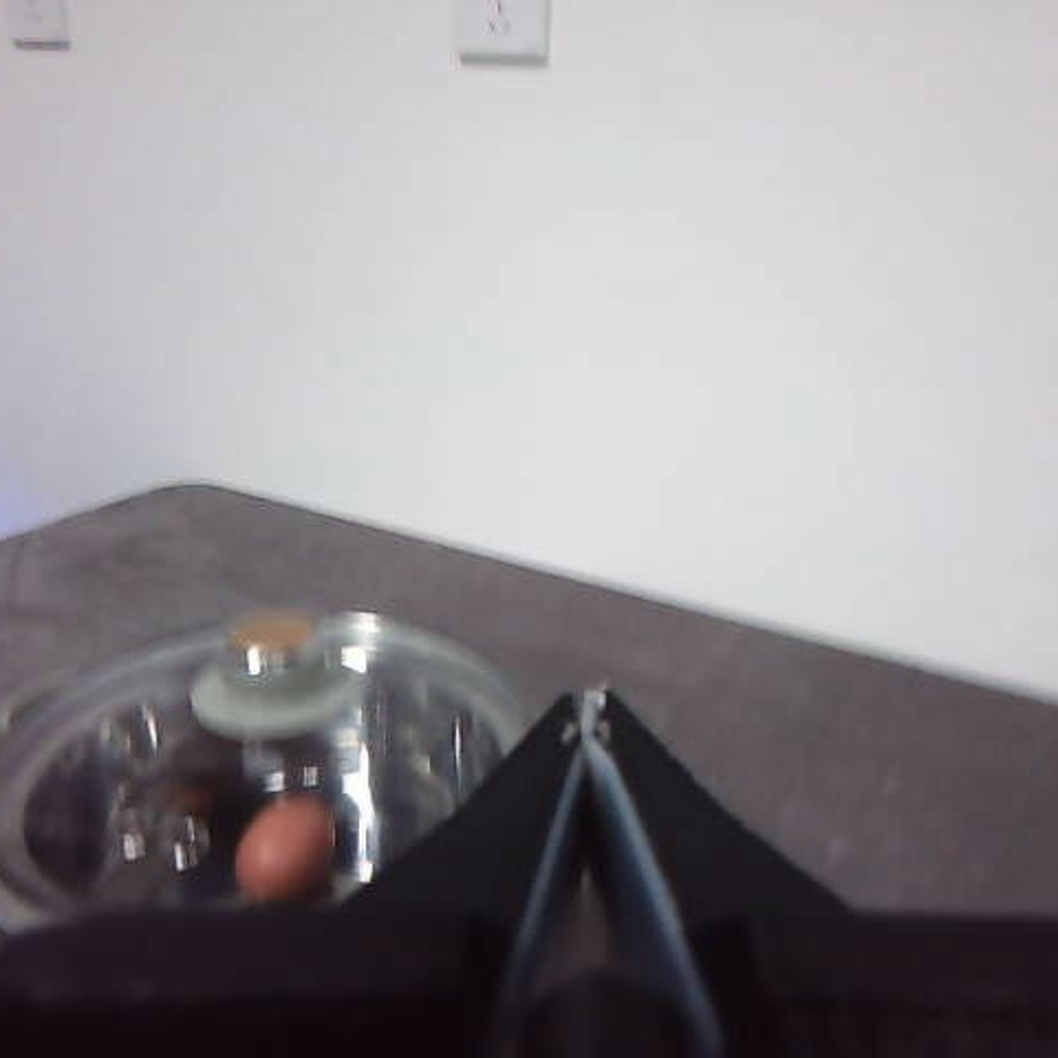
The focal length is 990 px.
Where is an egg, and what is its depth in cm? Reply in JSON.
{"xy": [289, 838], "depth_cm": 46.6}
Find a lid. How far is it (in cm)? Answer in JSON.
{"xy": [206, 794], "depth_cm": 53.3}
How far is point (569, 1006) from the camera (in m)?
0.203
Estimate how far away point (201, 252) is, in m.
1.045
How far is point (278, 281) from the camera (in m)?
1.016
